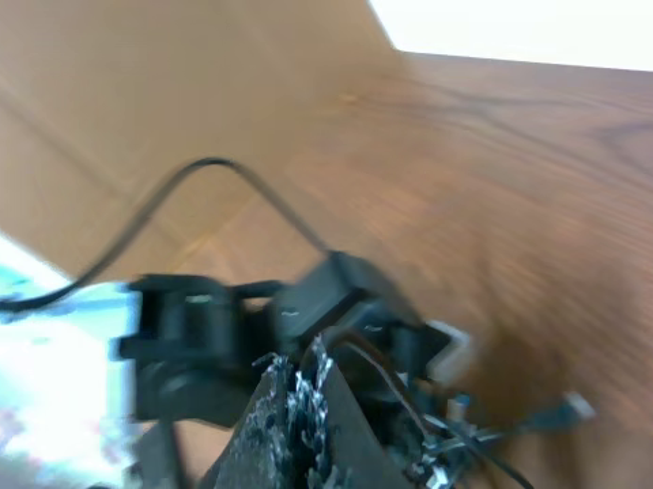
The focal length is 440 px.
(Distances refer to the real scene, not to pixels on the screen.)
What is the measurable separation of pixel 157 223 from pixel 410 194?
0.503 meters

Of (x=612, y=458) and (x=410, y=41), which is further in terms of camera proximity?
(x=410, y=41)

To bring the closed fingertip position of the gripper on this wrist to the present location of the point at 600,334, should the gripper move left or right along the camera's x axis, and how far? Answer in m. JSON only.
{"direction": "right", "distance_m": 0.236}

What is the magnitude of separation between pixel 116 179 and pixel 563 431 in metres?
0.759

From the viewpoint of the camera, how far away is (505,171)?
1.826 ft

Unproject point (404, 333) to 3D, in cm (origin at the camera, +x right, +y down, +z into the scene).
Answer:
(4.5, 5.2, 26.0)

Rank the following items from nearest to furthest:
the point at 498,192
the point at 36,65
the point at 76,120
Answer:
the point at 498,192
the point at 36,65
the point at 76,120

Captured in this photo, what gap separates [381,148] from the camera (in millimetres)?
738

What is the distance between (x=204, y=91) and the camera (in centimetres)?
78.8

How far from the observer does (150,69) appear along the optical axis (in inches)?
28.88

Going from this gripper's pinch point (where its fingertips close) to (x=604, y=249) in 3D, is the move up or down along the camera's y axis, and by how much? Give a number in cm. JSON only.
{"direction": "up", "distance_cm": 3.0}

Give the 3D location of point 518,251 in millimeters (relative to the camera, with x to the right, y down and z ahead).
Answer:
(200, 8, 479)

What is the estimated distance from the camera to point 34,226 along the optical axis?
0.754m

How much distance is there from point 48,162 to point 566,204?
77.6 centimetres

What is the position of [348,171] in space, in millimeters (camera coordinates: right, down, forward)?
(36, -123, 751)

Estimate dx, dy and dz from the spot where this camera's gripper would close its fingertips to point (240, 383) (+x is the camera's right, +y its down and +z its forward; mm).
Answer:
(-39, 41, 140)

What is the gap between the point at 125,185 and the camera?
79.4 centimetres

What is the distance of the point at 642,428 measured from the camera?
33.3cm

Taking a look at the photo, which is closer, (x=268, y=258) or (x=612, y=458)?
(x=612, y=458)

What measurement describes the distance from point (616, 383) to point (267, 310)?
11.07 inches

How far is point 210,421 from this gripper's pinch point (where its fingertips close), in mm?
160

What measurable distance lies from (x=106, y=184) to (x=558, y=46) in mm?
741

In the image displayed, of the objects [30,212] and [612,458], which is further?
[30,212]

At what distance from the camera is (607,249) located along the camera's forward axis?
16.80 inches

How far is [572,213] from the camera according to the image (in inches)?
18.51

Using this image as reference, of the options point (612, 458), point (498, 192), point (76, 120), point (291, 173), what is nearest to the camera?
point (612, 458)

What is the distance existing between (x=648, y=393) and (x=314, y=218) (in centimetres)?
48.6
